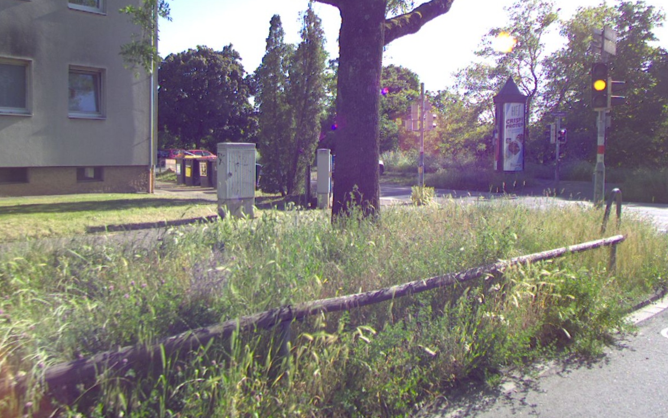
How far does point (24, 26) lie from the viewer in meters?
12.8

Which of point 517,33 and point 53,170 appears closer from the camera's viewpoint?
point 53,170

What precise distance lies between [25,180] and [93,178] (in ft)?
5.93

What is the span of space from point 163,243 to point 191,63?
49659 millimetres

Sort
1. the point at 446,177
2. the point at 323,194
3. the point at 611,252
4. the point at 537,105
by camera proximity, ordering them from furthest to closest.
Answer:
1. the point at 537,105
2. the point at 446,177
3. the point at 611,252
4. the point at 323,194

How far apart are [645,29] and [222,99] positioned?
114 ft

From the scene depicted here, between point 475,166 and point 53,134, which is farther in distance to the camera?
point 475,166

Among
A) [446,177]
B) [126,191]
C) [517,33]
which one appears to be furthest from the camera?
[517,33]

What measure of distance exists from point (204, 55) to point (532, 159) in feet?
116

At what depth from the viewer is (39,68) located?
43.2ft

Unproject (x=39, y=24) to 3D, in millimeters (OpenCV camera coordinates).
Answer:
(-7379, -4420, 13088)

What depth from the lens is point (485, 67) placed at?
40.4 m

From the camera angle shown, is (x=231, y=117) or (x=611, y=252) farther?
(x=231, y=117)

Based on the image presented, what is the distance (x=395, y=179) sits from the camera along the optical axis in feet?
105

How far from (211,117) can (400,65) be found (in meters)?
20.5

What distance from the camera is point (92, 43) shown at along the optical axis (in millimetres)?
14135

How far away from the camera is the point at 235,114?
55.9m

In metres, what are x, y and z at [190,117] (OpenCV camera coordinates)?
(-14.37, -8.79, 54.34)

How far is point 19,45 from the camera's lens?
12.7 meters

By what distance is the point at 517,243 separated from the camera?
19.8 ft

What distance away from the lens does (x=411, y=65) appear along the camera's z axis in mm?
59850

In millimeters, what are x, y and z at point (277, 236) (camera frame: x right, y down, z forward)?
(-618, 278, 6004)

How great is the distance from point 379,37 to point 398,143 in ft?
132
